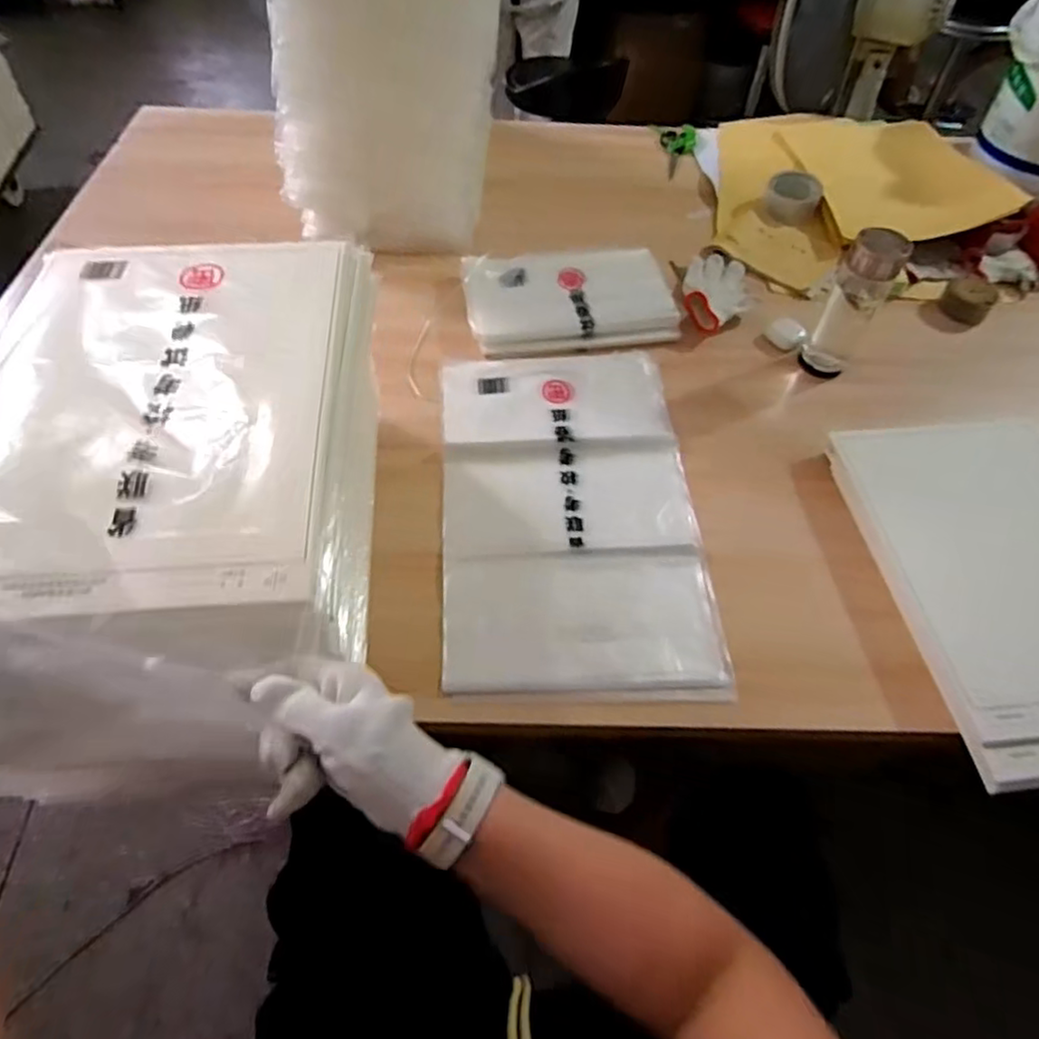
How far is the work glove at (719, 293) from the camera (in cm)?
96.2
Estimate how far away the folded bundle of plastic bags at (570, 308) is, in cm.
93.4
